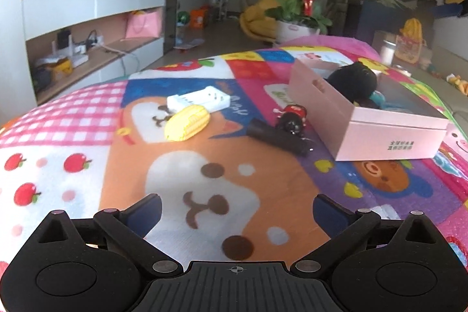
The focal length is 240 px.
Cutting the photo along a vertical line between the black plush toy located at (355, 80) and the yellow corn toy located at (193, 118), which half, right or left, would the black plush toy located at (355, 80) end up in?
right
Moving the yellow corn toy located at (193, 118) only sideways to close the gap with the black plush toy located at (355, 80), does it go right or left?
right
